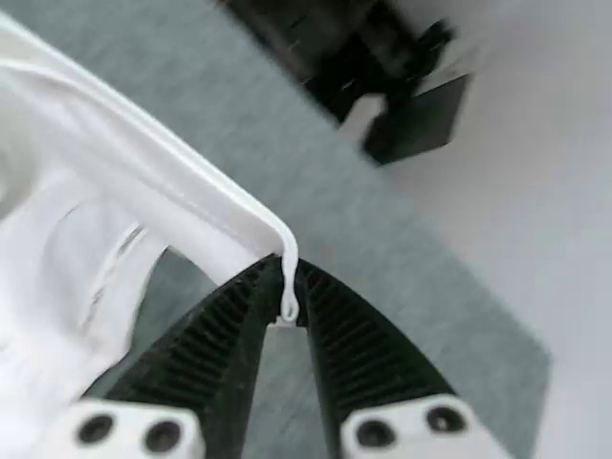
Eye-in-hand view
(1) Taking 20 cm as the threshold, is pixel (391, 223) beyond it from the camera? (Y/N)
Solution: Y
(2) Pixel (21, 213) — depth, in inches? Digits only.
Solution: 9
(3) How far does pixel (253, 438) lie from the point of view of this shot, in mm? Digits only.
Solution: 297
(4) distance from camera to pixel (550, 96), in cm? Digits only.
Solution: 76
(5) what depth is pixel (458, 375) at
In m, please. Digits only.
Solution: 0.42
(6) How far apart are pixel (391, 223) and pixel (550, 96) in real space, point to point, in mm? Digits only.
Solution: 546
